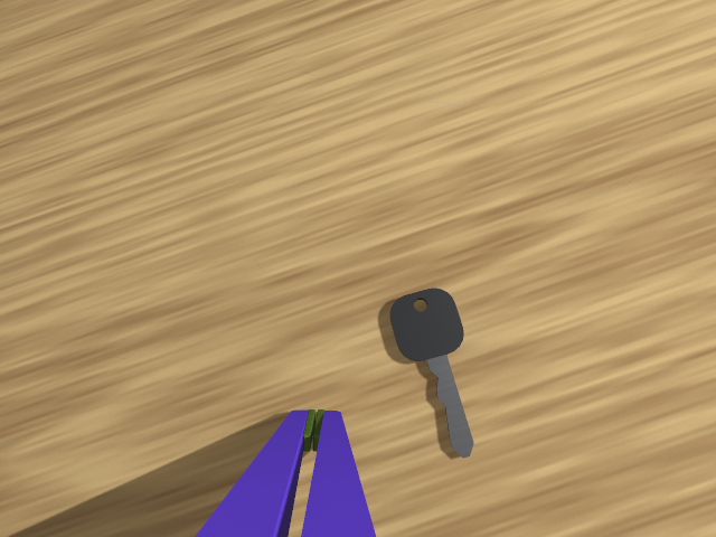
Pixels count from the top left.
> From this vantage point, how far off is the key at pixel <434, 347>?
Somewhere near 128 mm.
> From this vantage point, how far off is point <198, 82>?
Somewhere near 161 mm.
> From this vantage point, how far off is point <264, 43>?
Somewhere near 162 mm.
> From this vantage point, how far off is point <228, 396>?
Somewhere near 133 mm.
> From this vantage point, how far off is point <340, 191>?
Somewhere near 146 mm.
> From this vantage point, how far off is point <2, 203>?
Somewhere near 156 mm.
